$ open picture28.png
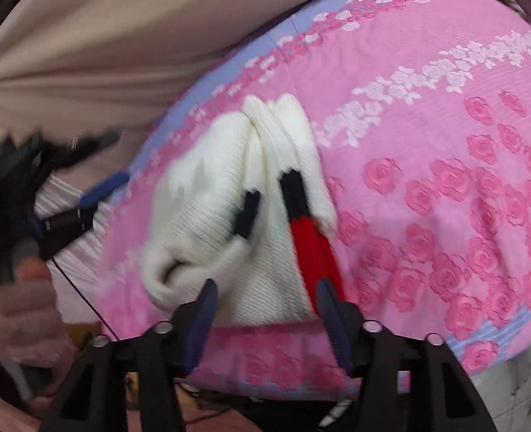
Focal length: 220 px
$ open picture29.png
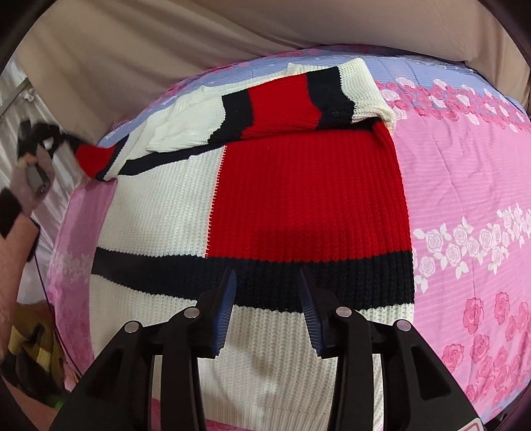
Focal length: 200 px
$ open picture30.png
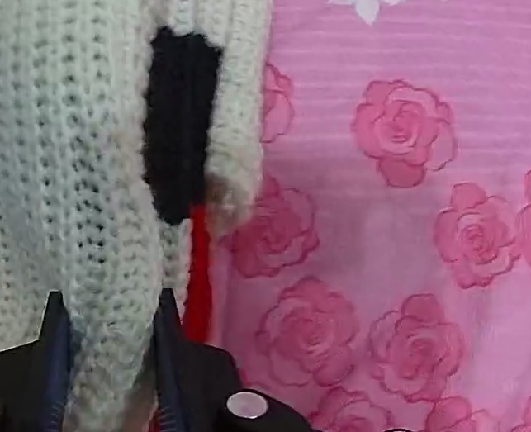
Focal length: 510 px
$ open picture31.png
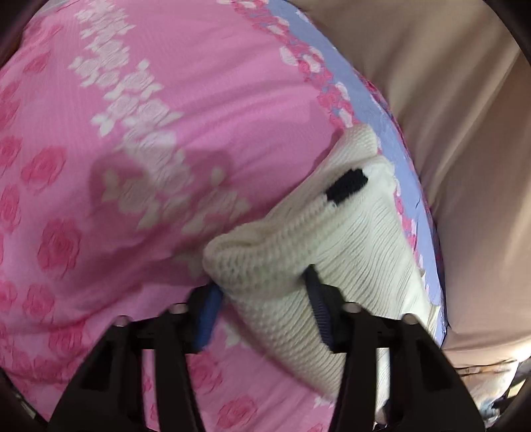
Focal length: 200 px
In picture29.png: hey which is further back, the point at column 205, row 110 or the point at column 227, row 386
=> The point at column 205, row 110.
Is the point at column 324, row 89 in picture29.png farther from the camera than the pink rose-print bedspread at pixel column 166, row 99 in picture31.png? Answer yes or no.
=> Yes.
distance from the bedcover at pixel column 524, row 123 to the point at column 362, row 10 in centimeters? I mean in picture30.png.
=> 7.0 centimetres.
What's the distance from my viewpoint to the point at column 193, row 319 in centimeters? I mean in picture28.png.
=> 8.0 centimetres.
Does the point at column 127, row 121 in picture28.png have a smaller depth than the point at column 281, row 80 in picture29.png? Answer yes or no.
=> No.
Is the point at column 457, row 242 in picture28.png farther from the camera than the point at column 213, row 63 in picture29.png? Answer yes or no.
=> No.
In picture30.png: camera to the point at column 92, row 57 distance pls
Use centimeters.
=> 10.2 centimetres.
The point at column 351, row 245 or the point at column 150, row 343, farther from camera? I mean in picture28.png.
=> The point at column 351, row 245.
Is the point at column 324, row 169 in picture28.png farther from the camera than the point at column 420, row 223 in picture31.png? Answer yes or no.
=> No.
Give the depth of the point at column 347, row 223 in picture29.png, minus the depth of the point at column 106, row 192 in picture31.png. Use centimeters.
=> 8.5 centimetres.
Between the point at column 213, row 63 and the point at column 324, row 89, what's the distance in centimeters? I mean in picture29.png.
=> 40.3 centimetres.
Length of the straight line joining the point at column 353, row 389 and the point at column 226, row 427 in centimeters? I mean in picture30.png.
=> 7.6 centimetres.
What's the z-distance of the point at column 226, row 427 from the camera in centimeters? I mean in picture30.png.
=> 7.7 centimetres.
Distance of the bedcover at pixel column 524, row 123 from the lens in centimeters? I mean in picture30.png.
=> 16.1 centimetres.
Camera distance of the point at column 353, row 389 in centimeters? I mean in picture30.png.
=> 14.4 centimetres.
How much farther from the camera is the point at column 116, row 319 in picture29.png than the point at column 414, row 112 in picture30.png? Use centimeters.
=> 3.1 centimetres.
